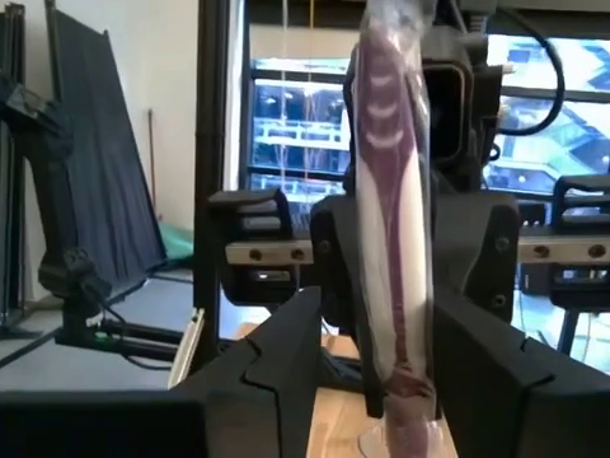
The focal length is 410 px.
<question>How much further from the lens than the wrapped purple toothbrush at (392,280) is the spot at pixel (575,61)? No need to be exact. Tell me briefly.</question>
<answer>The gap is 3.0 m.</answer>
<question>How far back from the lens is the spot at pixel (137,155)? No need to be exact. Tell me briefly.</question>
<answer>Around 3.2 m.</answer>
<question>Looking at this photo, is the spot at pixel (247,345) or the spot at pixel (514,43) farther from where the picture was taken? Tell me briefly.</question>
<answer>I think the spot at pixel (514,43).</answer>
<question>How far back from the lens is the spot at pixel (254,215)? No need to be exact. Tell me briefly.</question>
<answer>It's 0.2 m away.</answer>
